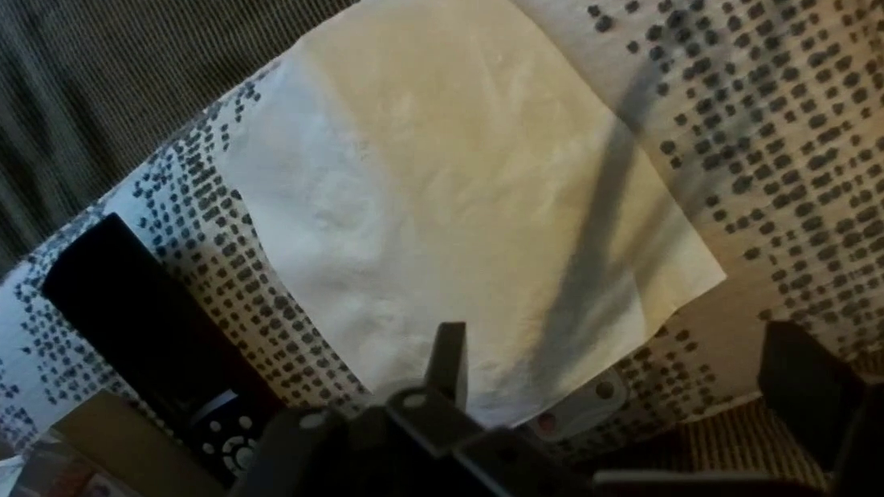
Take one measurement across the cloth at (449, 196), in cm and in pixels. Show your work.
Real size ≈ 18.5 cm
Opposite edges: (324, 24), (584, 383)
Size in pixels = √((584 - 324)² + (383 - 24)²) = 443 px
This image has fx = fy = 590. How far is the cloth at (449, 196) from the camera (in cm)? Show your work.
Depth = focal length × real size / size in pixels = 590 × 18.5 / 443 = 24.6 cm
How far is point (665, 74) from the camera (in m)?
0.224
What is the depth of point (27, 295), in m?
0.340
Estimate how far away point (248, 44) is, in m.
0.458
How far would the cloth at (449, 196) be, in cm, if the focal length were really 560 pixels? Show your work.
Depth = focal length × real size / size in pixels = 560 × 18.5 / 443 = 23.4 cm
